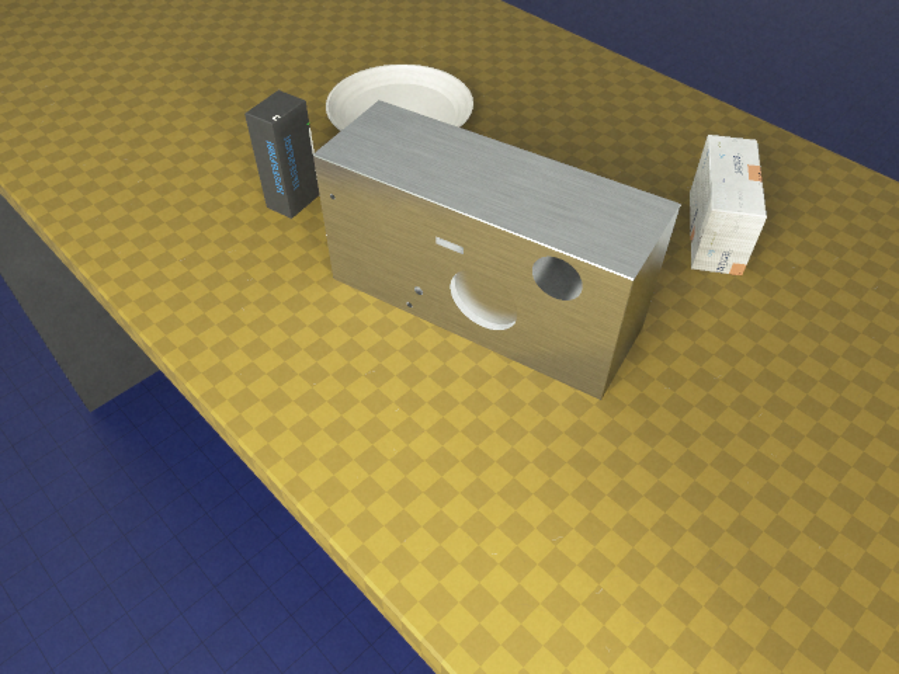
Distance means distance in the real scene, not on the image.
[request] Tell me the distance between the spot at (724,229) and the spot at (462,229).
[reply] 200 mm.
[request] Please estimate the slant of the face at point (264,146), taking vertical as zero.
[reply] 0 deg.
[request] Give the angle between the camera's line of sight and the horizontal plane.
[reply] 49 deg.
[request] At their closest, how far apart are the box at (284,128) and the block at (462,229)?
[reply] 66 mm.
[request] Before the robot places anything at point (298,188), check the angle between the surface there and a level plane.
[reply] 90 deg.
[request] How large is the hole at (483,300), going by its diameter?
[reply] 48 mm.
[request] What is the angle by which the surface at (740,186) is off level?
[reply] 0 deg.
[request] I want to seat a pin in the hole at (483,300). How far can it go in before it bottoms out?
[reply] 6 mm.
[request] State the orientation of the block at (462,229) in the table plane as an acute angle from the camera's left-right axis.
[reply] 31 deg.
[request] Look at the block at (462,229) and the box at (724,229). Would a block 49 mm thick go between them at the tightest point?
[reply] Yes.
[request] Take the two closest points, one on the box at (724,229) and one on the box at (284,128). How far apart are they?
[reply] 293 mm.
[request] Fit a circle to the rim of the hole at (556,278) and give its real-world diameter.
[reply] 31 mm.
